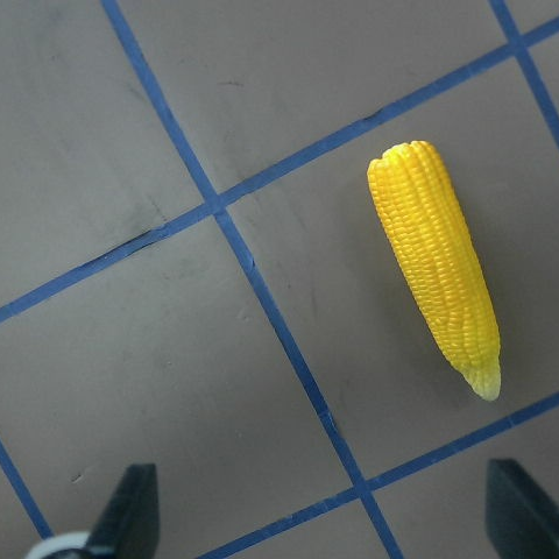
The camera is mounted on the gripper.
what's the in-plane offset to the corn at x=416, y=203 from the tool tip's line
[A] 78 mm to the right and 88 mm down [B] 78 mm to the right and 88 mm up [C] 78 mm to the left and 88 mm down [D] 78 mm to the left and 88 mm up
[B]
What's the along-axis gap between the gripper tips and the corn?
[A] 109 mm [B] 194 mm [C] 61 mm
[B]
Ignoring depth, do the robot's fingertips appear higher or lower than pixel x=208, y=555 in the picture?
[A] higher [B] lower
[A]
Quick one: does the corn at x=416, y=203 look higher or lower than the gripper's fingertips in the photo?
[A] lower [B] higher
[B]
